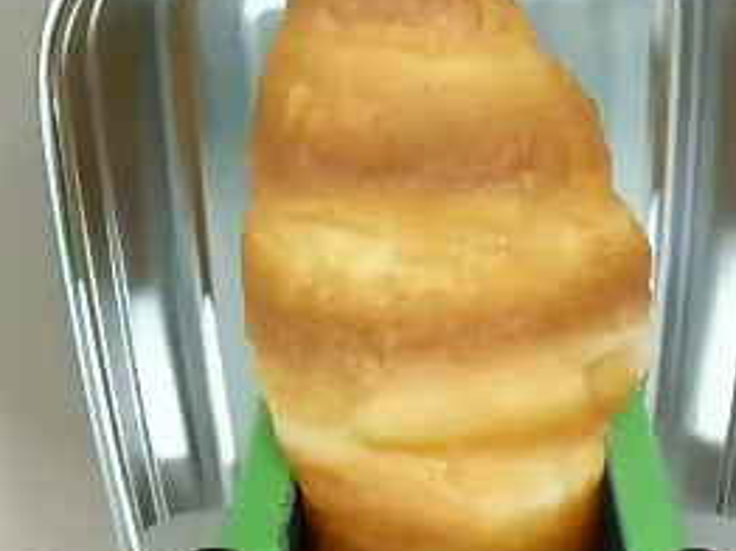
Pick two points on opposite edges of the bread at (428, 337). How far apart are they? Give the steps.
Actual size ≈ 4.8 cm
Opposite edges: (251, 337), (641, 337)
Size in pixels = 641 − 251 = 390 px
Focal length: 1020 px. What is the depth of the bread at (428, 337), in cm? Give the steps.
Distance = focal length × actual size / size in pixels = 1020 × 4.8 / 390 = 12.6 cm
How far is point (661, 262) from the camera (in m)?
0.22
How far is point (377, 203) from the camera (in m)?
0.12
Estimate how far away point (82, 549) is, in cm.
24.9
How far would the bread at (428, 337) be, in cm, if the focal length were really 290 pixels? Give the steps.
Distance = focal length × actual size / size in pixels = 290 × 4.8 / 390 = 3.6 cm
